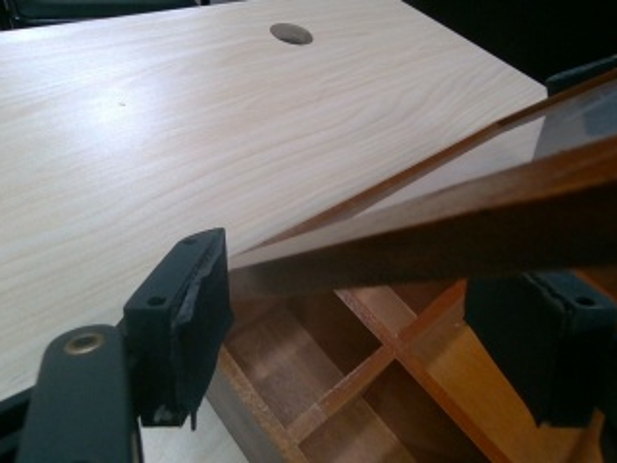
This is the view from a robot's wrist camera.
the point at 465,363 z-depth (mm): 237
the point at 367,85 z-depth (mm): 430
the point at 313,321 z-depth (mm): 222
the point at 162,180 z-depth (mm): 283
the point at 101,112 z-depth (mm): 313
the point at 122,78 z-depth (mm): 346
